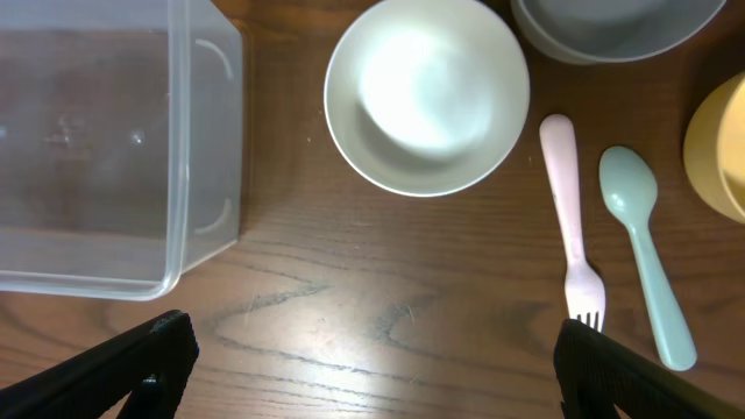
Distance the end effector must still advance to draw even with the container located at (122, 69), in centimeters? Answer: 23.0 cm
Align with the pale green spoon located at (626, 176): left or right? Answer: right
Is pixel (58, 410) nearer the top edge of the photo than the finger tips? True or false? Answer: false
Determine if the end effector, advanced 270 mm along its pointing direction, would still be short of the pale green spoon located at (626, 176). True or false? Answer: false
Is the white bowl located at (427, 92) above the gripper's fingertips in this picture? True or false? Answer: true
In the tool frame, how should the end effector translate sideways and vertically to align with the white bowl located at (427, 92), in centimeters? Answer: right: 3.9 cm and up: 3.5 cm
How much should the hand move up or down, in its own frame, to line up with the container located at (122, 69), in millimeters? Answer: up: 49 mm
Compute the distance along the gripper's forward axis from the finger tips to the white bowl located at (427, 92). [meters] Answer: 0.200 m
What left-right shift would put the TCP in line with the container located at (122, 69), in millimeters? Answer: left: 189 mm
